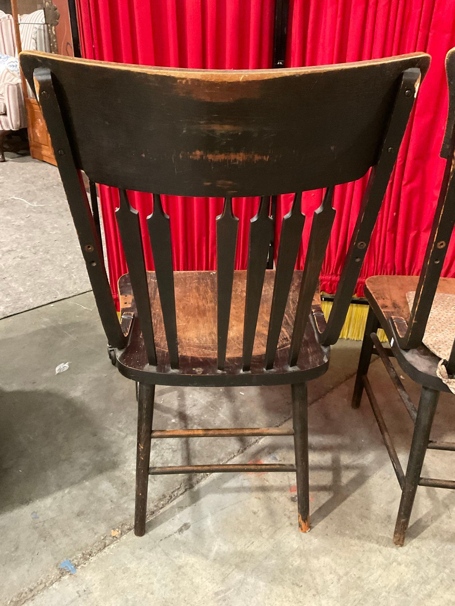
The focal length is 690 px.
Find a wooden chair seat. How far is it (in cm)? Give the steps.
Pixel: (205, 331)
Edge pixels: (122, 322), (327, 347)
Size in pixels = √((327 − 122)² + (347 − 322)²) = 207 px
Real size ≈ 37.9 cm
Distance from the camera = focal length × real size ÷ size in pixels = 690 × 37.9 ÷ 207 = 126.3 cm
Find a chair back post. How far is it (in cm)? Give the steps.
Pixel: (79, 208)
Edge pixels: (38, 68), (118, 346)
Size in pixels = √((118 − 38)² + (346 − 68)²) = 289 px
Real size ≈ 41.3 cm
Distance from the camera = focal length × real size ÷ size in pixels = 690 × 41.3 ÷ 289 = 98.6 cm
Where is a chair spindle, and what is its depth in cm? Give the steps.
Pixel: (284, 274)
Edge pixels: (267, 368), (299, 191)
Size in pixels = √((299 − 267)² + (368 − 191)²) = 180 px
Real size ≈ 26.6 cm
Distance from the camera = focal length × real size ÷ size in pixels = 690 × 26.6 ÷ 180 = 102.0 cm
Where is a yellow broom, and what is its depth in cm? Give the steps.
Pixel: (353, 321)
Edge pixels: (321, 301), (385, 340)
Size in pixels = √((385 − 321)² + (340 − 301)²) = 75 px
Real size ≈ 22.2 cm
Distance from the camera = focal length × real size ÷ size in pixels = 690 × 22.2 ÷ 75 = 204.2 cm
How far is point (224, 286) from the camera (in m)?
1.025
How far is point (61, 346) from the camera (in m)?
2.020
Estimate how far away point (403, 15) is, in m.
1.516
